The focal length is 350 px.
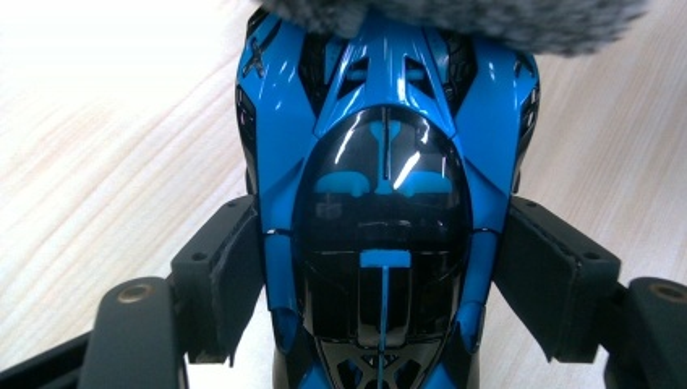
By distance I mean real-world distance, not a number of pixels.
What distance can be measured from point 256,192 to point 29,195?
17.5cm

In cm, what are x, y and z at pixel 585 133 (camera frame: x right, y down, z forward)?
(13.8, -3.5, 20.0)

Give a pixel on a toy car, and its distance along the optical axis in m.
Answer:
(381, 201), 0.075 m

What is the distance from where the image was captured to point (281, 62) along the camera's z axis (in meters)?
0.073

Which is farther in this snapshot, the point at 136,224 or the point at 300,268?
the point at 136,224

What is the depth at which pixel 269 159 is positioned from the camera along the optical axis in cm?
7.8

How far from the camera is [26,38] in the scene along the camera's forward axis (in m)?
0.216

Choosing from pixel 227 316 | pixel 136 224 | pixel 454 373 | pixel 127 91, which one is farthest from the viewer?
pixel 127 91

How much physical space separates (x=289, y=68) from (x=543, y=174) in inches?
6.64

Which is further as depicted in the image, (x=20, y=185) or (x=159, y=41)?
(x=159, y=41)

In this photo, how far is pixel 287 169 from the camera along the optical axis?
78 millimetres

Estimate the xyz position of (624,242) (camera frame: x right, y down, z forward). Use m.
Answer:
(0.144, 0.024, 0.178)

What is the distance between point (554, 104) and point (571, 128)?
0.017 metres

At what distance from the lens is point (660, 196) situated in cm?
18.7

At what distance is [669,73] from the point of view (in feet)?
0.705

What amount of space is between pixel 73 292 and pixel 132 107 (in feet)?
0.338

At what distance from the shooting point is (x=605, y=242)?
7.01 inches

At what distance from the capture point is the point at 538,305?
0.071 m
